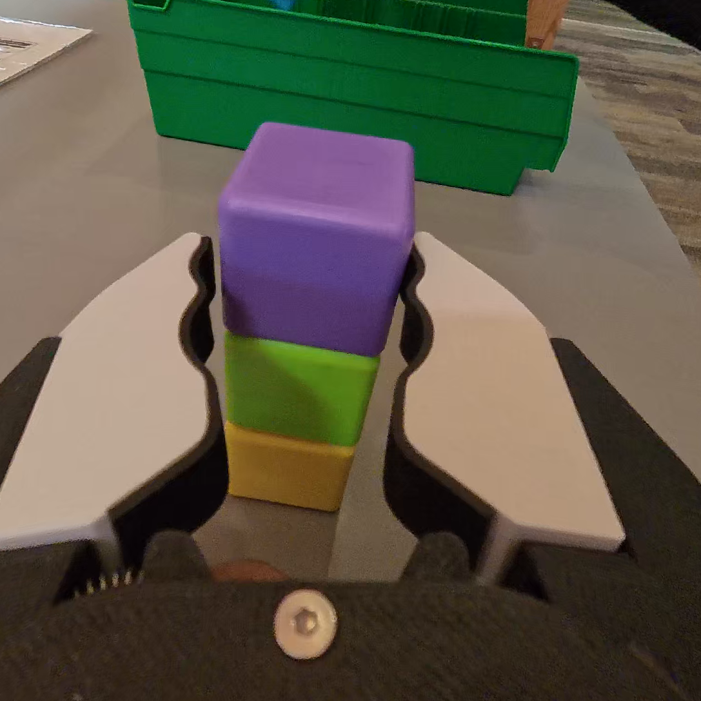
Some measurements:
From the lens, pixel column 208, row 430 is about 75 mm away.
For pixel column 649, row 315 versus pixel column 342, row 346, the deeper object is pixel column 649, row 315.
Between pixel column 70, row 271 and pixel column 526, row 525, the one more in the foreground is pixel column 526, row 525.
The z-distance from the camera to pixel column 301, row 681 is 51 mm.
Pixel column 465, row 219 appears at a camera distance of 339 mm.
